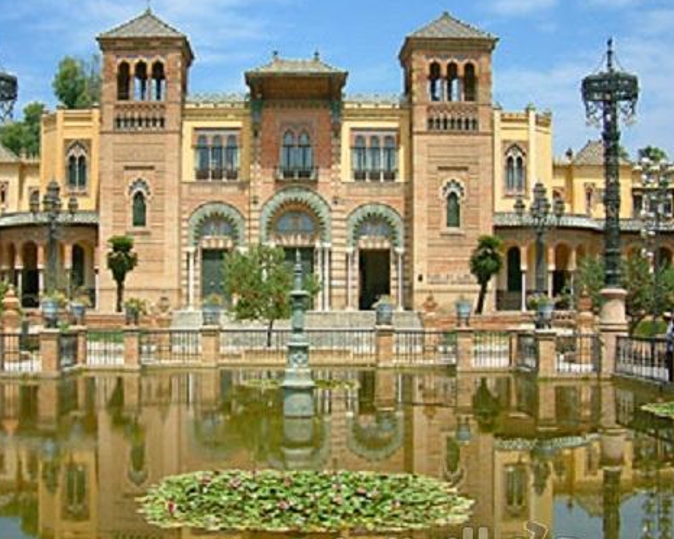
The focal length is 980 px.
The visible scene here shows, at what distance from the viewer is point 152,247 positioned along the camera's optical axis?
42.0 meters

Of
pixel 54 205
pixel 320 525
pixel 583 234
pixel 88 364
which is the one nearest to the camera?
pixel 320 525

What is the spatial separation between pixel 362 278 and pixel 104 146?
42.2 ft

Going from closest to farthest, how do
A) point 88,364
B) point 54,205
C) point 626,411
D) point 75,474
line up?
point 75,474
point 626,411
point 88,364
point 54,205

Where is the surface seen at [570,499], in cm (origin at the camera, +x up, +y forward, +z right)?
(-208, 891, 211)

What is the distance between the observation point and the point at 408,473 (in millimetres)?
10053

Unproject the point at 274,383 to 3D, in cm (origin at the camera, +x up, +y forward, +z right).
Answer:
(-237, 2023, -131)

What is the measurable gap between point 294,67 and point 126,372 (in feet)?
73.9

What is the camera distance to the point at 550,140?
155ft

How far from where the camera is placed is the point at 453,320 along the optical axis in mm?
36348

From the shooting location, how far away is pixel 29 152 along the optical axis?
2471 inches

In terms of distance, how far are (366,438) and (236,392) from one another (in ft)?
20.9

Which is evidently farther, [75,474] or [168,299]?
[168,299]

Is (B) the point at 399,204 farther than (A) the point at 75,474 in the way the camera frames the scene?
Yes

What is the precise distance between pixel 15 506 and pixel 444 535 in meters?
3.79

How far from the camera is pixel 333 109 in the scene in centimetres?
4303

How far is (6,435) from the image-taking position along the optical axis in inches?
489

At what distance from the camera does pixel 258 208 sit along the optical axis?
42.6 meters

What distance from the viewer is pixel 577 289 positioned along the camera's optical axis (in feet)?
129

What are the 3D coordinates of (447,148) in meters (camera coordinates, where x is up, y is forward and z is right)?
(5.28, 42.68, 4.80)

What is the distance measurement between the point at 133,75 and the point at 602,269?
21.6 meters

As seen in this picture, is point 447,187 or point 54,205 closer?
point 54,205

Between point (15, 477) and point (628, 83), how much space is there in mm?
17519
